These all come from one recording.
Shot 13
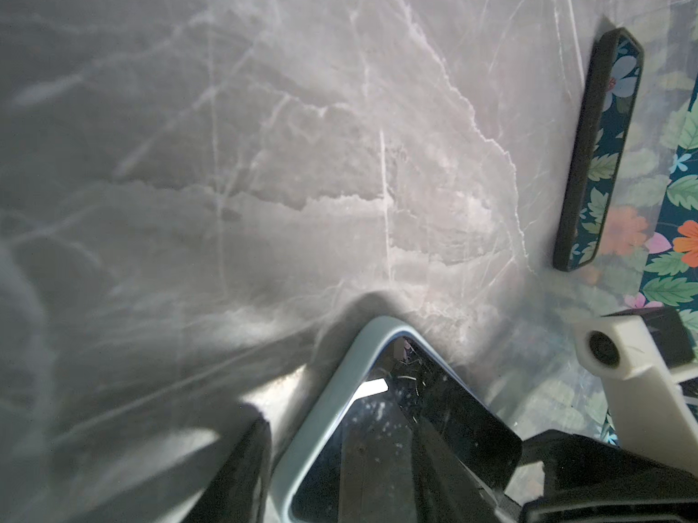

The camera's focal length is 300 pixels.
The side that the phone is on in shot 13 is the right.
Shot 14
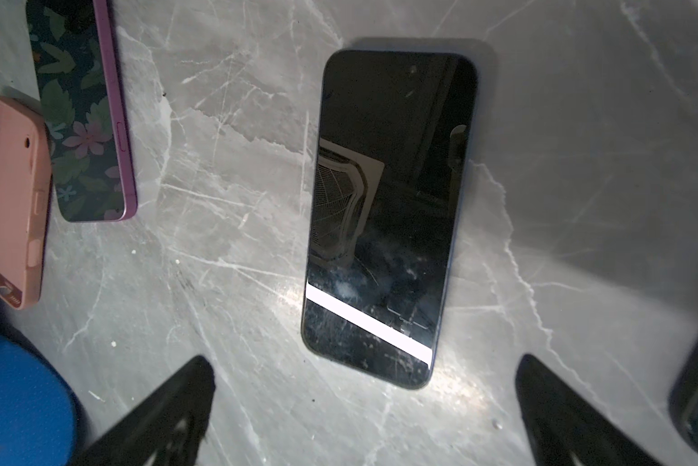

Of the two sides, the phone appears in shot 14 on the left.
